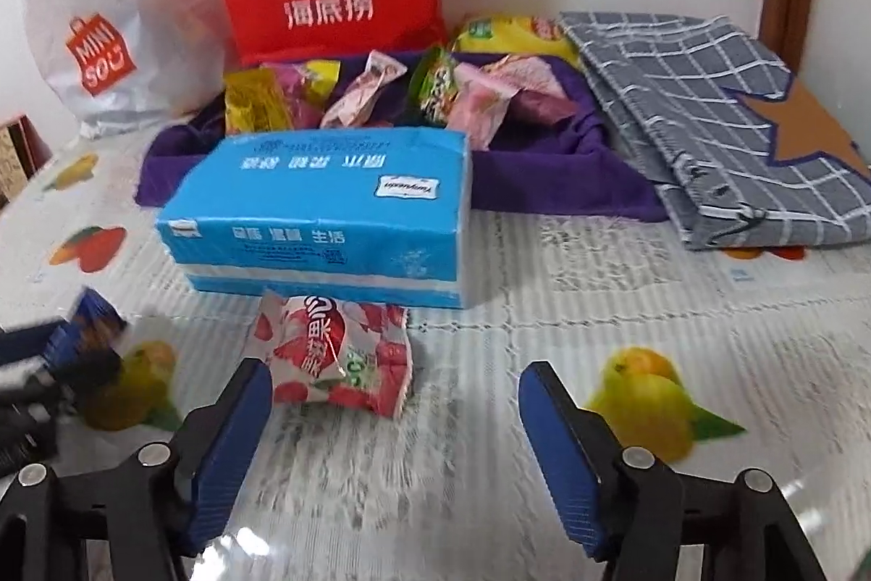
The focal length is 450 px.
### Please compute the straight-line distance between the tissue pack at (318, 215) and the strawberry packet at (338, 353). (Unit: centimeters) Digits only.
5.9

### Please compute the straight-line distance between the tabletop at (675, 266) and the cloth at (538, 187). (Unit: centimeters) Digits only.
9.5

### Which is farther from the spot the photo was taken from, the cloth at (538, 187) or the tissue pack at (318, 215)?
cloth

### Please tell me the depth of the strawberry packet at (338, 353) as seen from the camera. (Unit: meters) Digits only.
0.177

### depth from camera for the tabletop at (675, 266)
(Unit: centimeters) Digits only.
21.6

